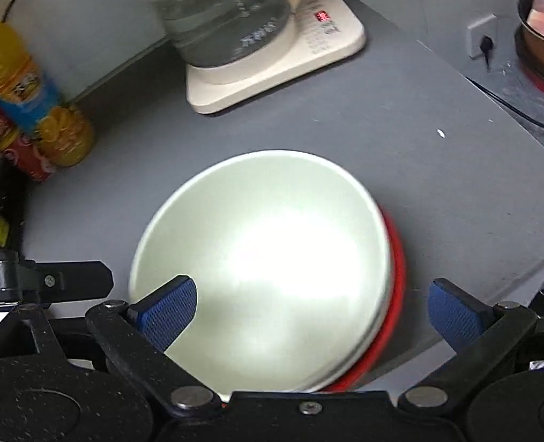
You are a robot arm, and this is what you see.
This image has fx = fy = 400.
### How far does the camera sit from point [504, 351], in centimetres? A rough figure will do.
7 centimetres

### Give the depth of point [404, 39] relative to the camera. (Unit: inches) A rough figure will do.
16 inches

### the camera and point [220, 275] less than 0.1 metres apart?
No

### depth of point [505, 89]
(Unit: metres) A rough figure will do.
0.59 metres

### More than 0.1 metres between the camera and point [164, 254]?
Yes

